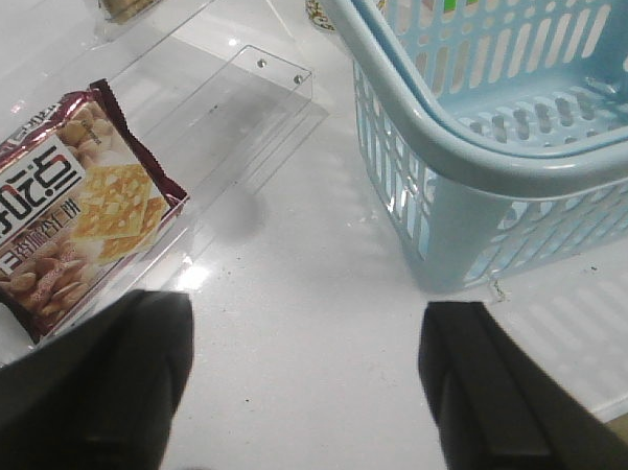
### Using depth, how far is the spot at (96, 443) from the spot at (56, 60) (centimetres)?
57.4

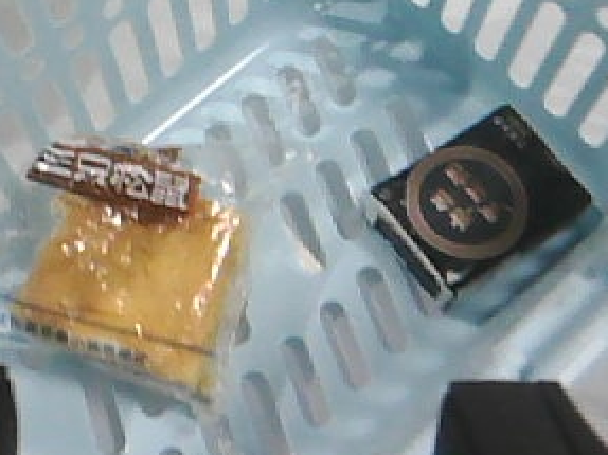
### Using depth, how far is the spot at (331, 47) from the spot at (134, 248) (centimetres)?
14.7

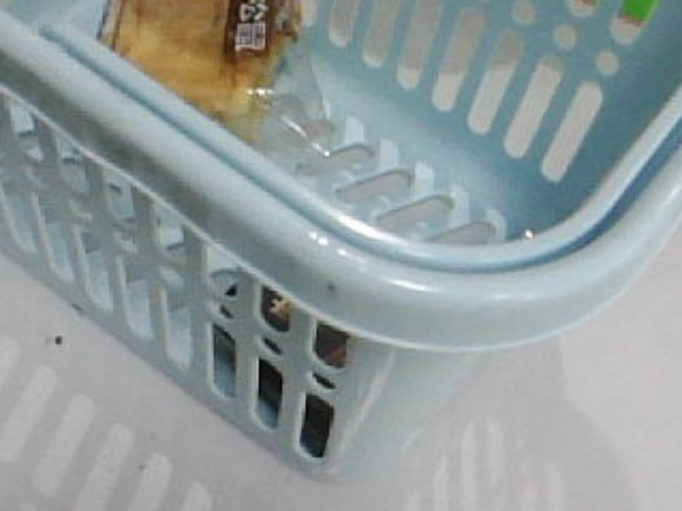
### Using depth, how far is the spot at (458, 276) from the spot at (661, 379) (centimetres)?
24.8

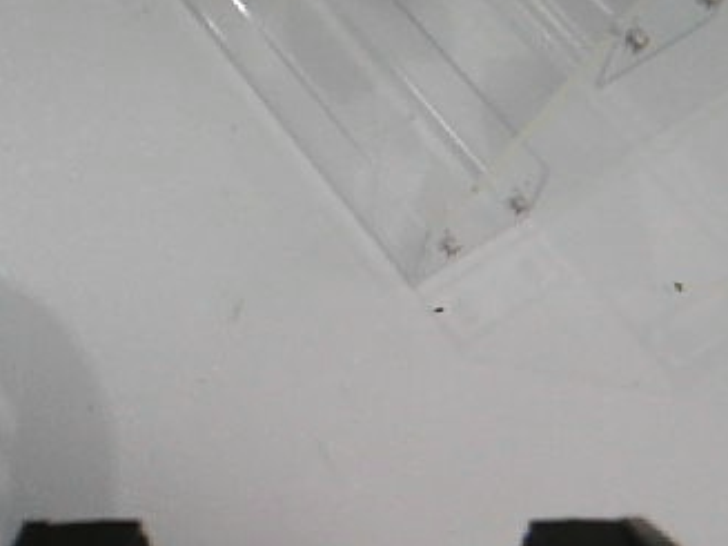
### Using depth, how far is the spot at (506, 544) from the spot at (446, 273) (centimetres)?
9.8

